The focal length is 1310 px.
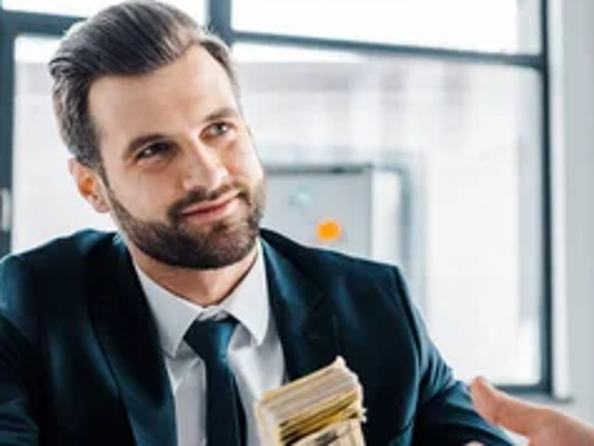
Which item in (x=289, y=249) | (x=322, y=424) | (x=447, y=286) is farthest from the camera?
(x=447, y=286)

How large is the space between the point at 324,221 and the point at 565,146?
3.03ft

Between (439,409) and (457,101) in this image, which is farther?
(457,101)

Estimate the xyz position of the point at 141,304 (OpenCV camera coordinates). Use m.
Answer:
(-0.21, 0.11, 1.75)

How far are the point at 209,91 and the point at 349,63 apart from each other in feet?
9.09

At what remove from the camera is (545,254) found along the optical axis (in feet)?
15.6

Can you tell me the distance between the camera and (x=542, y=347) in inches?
185

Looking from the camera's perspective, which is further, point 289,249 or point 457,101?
point 457,101

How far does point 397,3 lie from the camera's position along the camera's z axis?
4696 mm

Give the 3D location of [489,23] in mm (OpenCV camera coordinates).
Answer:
(713, -734, 4838)

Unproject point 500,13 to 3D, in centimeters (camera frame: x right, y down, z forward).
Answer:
(75, -78, 487)

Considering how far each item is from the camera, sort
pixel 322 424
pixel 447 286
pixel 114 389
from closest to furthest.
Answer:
1. pixel 322 424
2. pixel 114 389
3. pixel 447 286

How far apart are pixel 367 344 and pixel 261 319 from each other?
0.15m

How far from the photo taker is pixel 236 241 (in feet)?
5.97

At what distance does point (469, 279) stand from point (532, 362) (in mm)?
381

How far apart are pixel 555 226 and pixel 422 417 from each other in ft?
9.83

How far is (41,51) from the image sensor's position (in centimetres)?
424

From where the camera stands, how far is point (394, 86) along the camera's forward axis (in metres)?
4.72

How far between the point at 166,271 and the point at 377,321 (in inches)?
12.0

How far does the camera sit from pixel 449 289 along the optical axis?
4.67 meters

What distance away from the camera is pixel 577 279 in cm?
464

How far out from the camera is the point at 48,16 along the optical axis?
4205 mm

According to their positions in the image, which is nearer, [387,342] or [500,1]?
[387,342]
